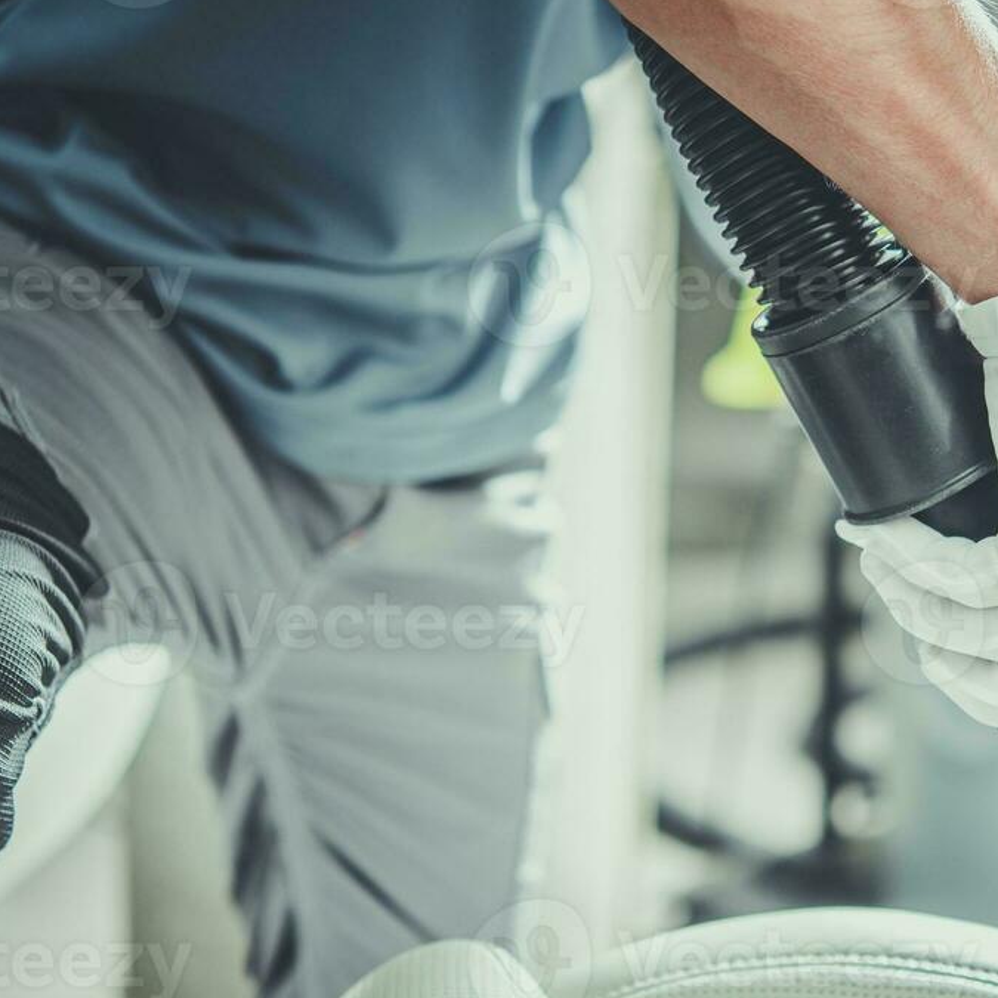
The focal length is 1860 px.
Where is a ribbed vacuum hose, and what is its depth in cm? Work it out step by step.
Location: (769, 198)
Endpoints: (630, 27), (852, 296)
Size in pixels = sqrt((852 - 630)^2 + (296 - 27)^2) = 349 px
True size: about 12.6 cm
Distance = focal length * true size / size in pixels = 1860 * 12.6 / 349 = 67.2 cm
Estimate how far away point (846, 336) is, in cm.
65.6
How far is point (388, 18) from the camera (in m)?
0.88
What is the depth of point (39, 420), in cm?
81.7
